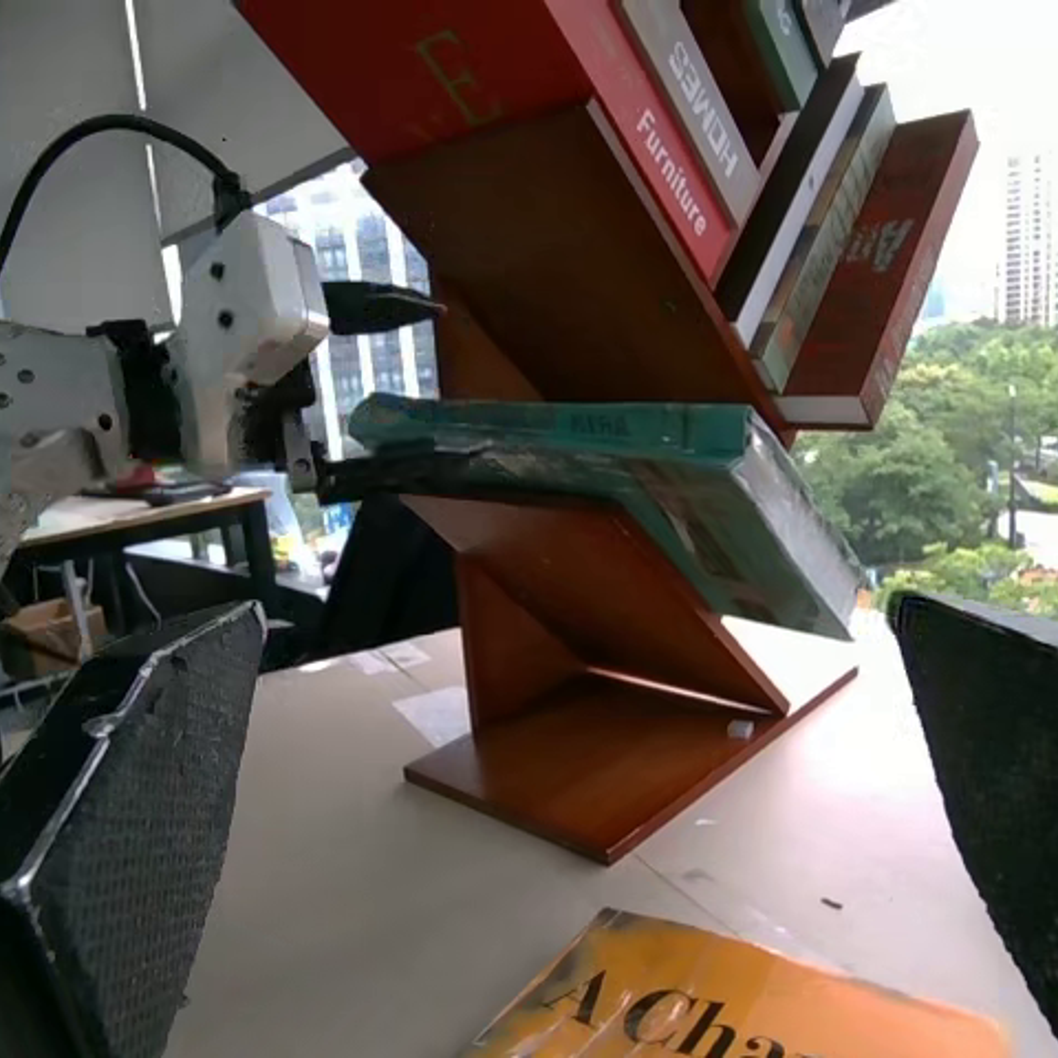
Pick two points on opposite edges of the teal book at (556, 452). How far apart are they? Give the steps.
Physical span ≈ 24.5 cm
Opposite edges: (373, 395), (850, 546)
Span in the image = √((850 - 373)² + (546 - 395)²) = 500 px
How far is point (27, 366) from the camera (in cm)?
30.8
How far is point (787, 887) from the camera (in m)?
0.371
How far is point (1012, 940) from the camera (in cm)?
7.7
